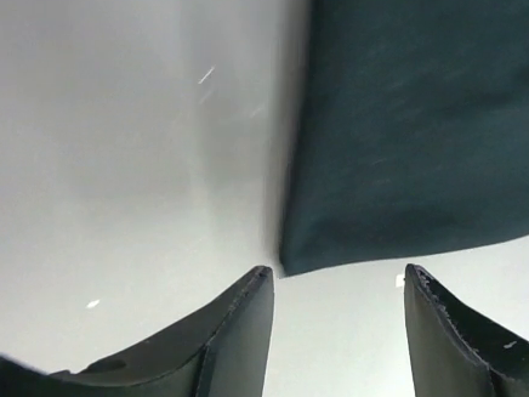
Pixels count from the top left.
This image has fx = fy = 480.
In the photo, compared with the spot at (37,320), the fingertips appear higher.
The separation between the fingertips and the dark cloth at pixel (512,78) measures 11.6 centimetres.
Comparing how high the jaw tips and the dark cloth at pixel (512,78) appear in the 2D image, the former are lower.
